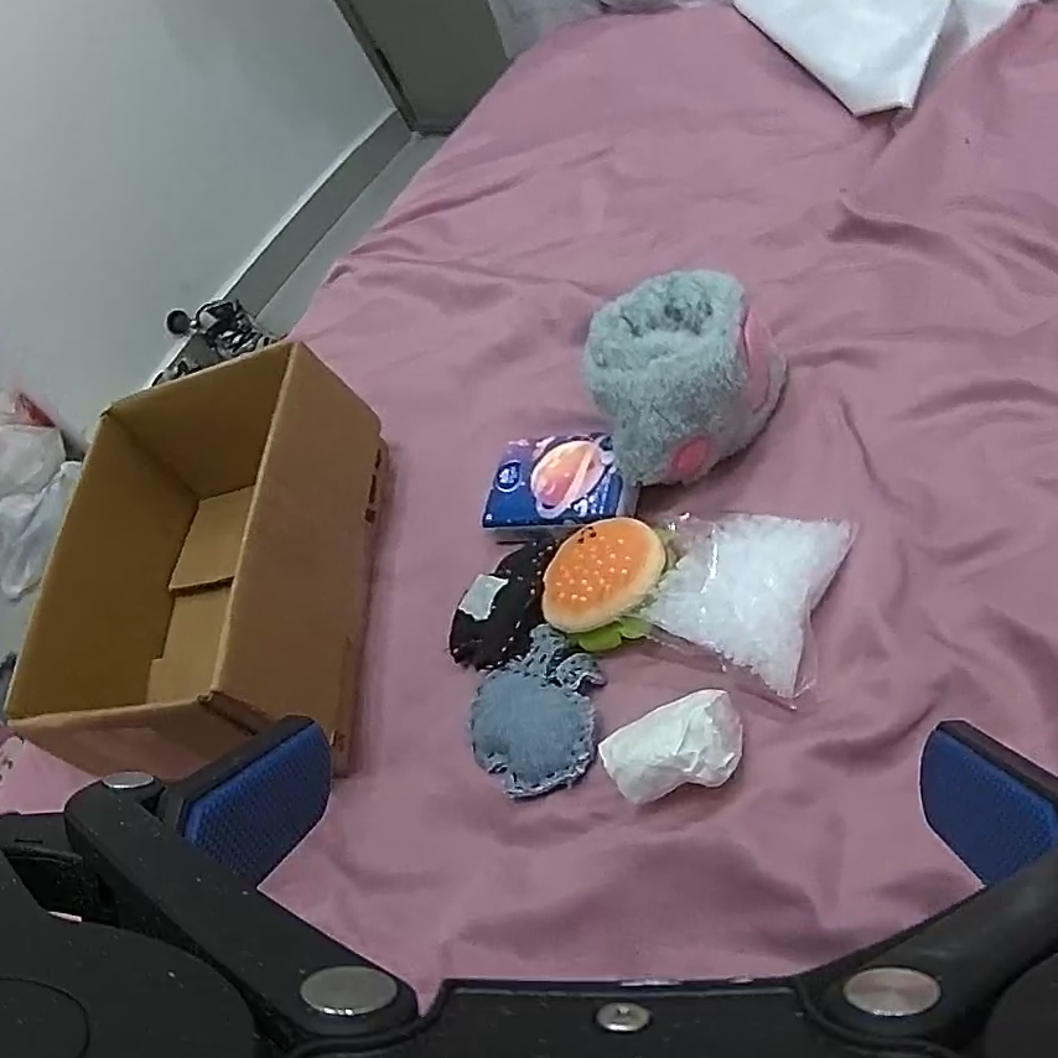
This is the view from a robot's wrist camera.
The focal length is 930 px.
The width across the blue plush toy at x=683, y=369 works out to 76 mm.
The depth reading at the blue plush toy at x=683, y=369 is 358 mm.
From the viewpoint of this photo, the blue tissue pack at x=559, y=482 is 403 mm away.
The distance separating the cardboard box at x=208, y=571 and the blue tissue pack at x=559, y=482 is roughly 220 mm.
